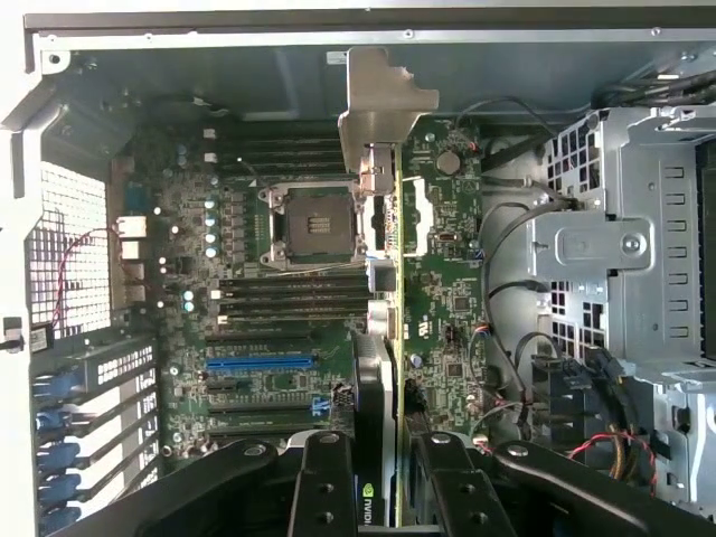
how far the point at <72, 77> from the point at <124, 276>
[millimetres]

163 mm

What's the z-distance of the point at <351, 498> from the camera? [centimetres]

8.0 cm

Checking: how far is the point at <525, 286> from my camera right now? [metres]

0.400 m

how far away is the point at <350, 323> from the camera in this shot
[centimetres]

38.4 cm

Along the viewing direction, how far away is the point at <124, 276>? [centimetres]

36.1 cm

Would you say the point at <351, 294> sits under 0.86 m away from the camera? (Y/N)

Y

